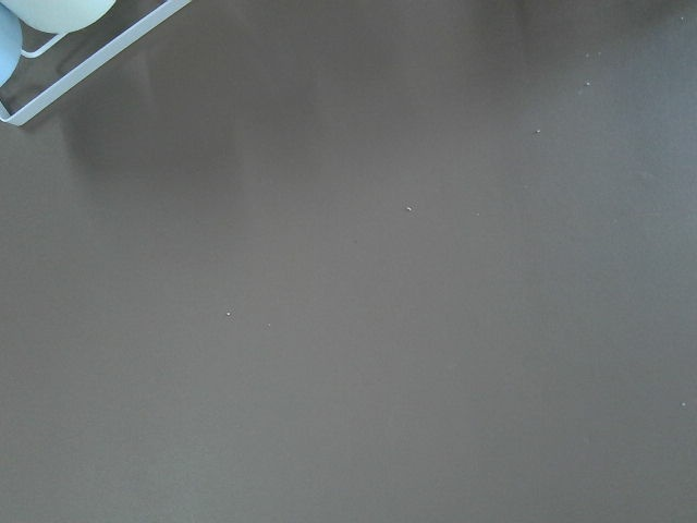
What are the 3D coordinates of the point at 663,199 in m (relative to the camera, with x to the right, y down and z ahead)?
(0.221, -0.045, 0.354)

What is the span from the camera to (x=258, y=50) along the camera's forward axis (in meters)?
0.36

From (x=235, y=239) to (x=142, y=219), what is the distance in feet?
0.23

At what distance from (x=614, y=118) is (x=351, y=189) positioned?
0.625 ft

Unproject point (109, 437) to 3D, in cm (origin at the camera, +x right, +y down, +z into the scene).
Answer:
(-17.8, 12.9, 37.7)

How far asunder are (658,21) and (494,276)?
210 mm

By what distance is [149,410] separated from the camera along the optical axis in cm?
37.5

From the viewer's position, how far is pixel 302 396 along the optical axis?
370 millimetres

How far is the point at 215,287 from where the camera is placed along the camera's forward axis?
14.52 inches

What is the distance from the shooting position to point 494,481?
36.7 centimetres

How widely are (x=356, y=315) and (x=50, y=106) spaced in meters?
0.27

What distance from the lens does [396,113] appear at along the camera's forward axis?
1.176 ft

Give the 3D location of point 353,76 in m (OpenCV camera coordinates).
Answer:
(0.003, -0.133, 0.358)

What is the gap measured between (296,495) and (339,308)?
0.14 metres

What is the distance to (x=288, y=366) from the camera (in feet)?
1.21

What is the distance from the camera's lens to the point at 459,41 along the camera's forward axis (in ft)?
1.16

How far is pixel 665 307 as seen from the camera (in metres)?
0.36

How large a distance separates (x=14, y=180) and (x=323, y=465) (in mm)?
309
